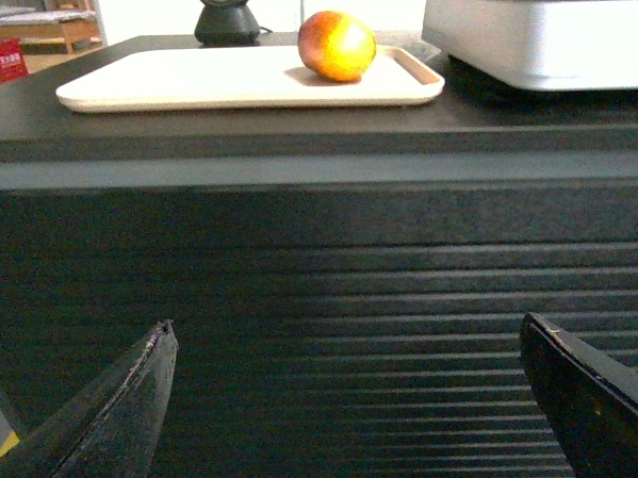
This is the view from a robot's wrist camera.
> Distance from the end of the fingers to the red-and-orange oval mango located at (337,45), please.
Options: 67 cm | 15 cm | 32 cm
32 cm
